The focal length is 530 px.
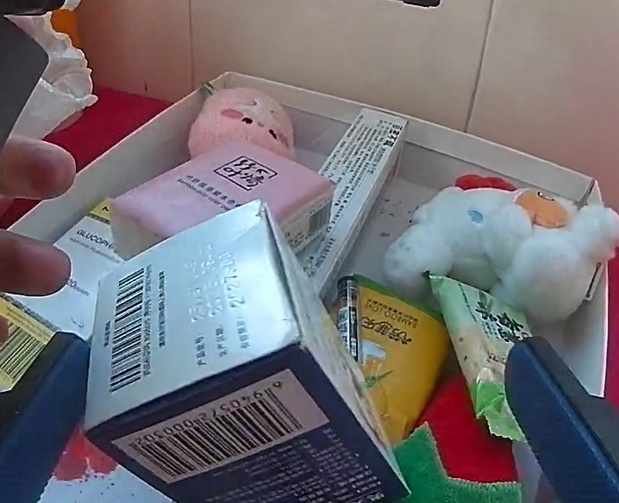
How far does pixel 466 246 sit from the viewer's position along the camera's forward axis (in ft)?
0.77

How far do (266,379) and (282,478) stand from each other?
0.124 ft

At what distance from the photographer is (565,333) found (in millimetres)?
234

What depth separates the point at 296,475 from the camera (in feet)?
0.38

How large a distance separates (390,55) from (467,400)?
0.22 metres

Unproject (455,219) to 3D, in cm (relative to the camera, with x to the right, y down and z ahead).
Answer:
(6.8, -1.4, 24.2)

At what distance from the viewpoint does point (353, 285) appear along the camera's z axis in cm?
21.2

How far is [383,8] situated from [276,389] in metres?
0.27

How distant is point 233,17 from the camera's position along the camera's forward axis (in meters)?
0.33

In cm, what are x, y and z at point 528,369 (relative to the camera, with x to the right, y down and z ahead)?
(4.6, 2.5, 10.3)

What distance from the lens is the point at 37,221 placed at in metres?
0.23

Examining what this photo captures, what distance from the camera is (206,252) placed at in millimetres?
116

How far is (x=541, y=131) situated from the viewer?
1.016 ft

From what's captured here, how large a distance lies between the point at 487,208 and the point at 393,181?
0.10 m

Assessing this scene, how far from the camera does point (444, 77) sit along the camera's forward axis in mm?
309

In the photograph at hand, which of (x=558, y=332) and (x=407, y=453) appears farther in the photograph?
(x=558, y=332)

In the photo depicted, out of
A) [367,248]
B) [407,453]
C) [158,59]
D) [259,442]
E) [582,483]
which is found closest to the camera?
[582,483]

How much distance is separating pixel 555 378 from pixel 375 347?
10.5 cm

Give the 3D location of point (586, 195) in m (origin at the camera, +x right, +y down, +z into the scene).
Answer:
(0.160, -0.029, 0.276)

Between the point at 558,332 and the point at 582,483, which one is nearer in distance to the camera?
the point at 582,483

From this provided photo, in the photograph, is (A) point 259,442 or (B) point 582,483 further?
(A) point 259,442

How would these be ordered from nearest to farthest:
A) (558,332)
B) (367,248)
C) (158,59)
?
(558,332), (367,248), (158,59)

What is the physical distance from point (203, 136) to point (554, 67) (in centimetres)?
21.1
